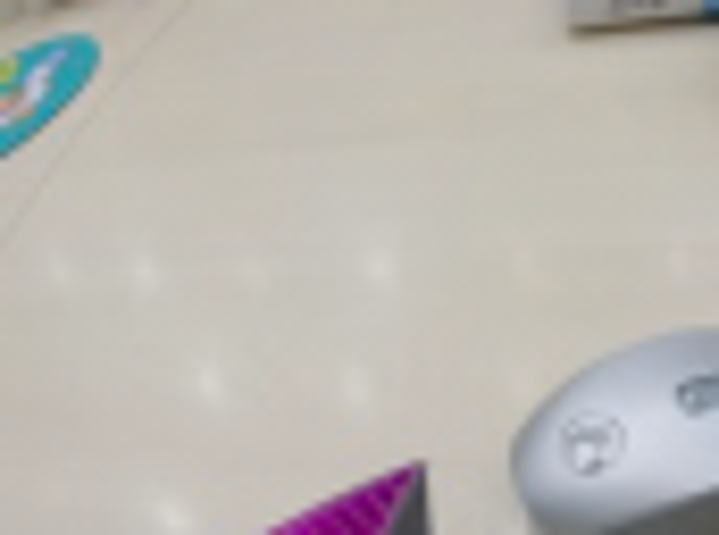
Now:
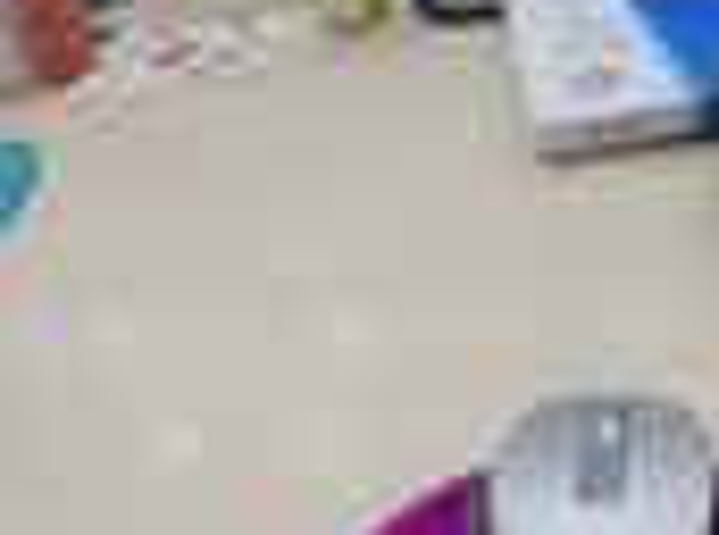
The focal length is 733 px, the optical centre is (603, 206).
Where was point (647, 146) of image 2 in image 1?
[668, 23]
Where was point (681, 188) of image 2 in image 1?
[697, 59]
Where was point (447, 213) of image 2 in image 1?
[482, 74]
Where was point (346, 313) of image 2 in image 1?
[388, 150]
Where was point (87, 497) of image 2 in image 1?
[135, 307]
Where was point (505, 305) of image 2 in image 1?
[532, 143]
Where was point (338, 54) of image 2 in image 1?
out of view
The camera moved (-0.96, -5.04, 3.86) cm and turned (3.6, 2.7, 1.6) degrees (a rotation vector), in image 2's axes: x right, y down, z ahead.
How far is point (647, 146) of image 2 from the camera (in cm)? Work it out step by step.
Match in image 1: (668, 23)
Lens distortion: small
Corrected for the turn = (668, 23) rotated by (-3.6, -2.7, -1.6) degrees = (628, 70)
Parallax in y = 70 - 146 = -76 px
Pixels from centre = 70 - 206 = -136 px
Depth = (focal length × move down - pixels from centre × move ahead) / parallax = (733 × (-5.04) - (-136) × 3.86) / (-76) = (-3694.32 - (-524.96)) / (-76) = -3169.36 / (-76) = 41.7 cm
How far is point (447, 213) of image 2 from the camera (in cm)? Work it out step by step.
Match in image 1: (482, 74)
Lens distortion: small
Corrected for the turn = (482, 74) rotated by (-3.6, -2.7, -1.6) degrees = (444, 124)
Parallax in y = 124 - 213 = -89 px
Pixels from centre = 124 - 206 = -82 px
Depth = (focal length × move down - pixels from centre × move ahead) / parallax = (733 × (-5.04) - (-82) × 3.86) / (-89) = (-3694.32 - (-316.52)) / (-89) = -3377.8 / (-89) = 38.0 cm
